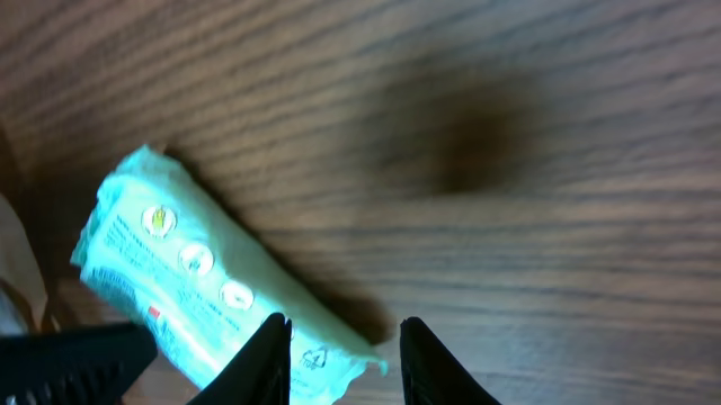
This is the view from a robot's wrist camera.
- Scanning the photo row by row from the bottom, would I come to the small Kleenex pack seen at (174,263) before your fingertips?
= no
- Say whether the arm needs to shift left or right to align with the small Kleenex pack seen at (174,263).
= left
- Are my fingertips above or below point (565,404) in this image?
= above
